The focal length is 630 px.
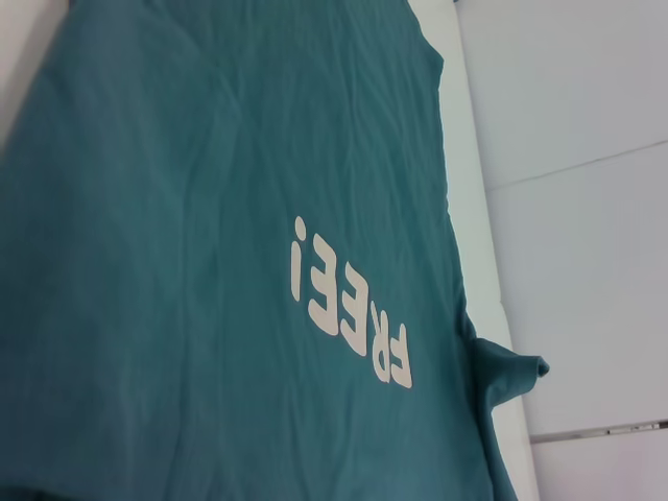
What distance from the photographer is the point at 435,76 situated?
0.753 m

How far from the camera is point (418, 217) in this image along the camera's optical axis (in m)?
0.552

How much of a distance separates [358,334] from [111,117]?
0.216 m

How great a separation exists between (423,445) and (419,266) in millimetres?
150

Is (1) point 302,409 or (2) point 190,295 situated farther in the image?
(1) point 302,409

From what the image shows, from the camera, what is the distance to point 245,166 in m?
0.296

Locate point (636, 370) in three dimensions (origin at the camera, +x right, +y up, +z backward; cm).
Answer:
(38.8, -14.5, -80.6)

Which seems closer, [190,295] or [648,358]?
[190,295]

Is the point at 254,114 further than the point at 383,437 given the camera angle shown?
No

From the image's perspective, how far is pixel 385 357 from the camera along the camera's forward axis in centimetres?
40.8

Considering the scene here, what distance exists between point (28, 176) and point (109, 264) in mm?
30

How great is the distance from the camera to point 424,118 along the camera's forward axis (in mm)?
668

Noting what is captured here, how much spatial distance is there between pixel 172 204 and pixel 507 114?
0.877m

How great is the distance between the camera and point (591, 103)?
951 mm

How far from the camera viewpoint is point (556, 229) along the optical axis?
91.4 cm

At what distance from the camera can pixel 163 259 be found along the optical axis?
0.212 m

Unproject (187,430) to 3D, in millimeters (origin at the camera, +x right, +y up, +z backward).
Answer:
(-44, -55, -201)
